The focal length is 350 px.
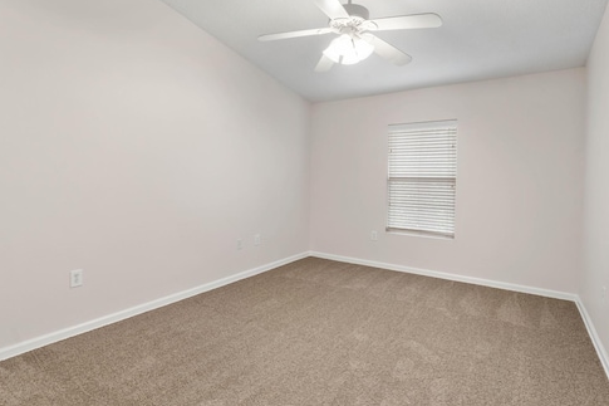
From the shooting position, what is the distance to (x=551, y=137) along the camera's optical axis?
11.1ft

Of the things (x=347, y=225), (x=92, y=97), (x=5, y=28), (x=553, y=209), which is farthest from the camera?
(x=347, y=225)

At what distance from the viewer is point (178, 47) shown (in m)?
3.12

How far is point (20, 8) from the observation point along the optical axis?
84.7 inches

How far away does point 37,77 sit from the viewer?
2258 millimetres

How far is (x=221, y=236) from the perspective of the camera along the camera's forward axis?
3.72 metres

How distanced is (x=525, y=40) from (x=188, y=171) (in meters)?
3.19

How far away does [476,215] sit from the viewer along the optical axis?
386 centimetres

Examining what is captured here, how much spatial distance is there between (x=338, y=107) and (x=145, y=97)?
8.64ft

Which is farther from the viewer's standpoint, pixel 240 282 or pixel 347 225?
pixel 347 225

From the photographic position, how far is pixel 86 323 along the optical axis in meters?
2.63

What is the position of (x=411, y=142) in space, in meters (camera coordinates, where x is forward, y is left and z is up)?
(4.31, -1.34, 0.76)

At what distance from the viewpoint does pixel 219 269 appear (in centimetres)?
371

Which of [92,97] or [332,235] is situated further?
[332,235]

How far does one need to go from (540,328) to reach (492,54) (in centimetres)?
236

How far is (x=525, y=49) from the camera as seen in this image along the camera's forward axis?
9.79 feet

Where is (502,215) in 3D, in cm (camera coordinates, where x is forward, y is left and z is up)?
(371, -212, -13)

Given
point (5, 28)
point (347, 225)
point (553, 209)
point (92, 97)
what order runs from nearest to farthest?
point (5, 28) < point (92, 97) < point (553, 209) < point (347, 225)

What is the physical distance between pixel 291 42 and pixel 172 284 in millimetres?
2574

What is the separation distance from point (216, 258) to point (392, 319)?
185 cm

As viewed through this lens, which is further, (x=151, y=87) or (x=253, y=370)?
(x=151, y=87)

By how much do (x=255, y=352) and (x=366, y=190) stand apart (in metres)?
2.80

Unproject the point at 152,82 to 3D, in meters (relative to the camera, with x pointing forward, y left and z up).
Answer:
(2.95, 1.30, 1.04)
